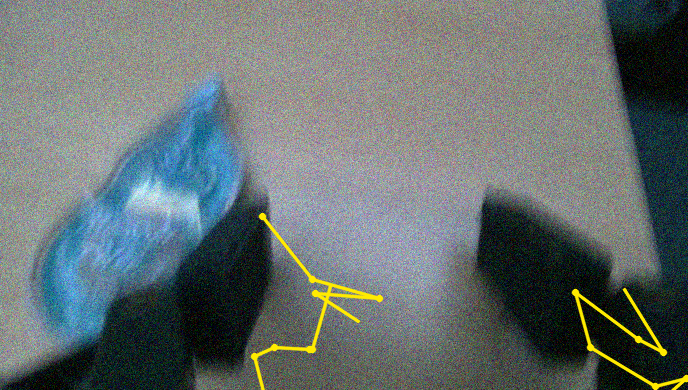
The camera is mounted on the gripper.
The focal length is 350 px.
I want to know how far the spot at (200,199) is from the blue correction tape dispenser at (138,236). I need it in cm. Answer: 2.0 centimetres
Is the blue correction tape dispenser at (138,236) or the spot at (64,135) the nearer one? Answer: the blue correction tape dispenser at (138,236)
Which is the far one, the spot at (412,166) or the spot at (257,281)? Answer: the spot at (412,166)
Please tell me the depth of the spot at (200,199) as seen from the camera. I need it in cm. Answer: 10.7 centimetres
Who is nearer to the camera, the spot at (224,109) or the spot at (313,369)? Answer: the spot at (313,369)
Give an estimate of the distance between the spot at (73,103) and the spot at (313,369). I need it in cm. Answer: 14.2 centimetres
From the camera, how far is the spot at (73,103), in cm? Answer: 14.4 centimetres
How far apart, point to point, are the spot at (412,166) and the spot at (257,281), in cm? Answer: 7.1 centimetres
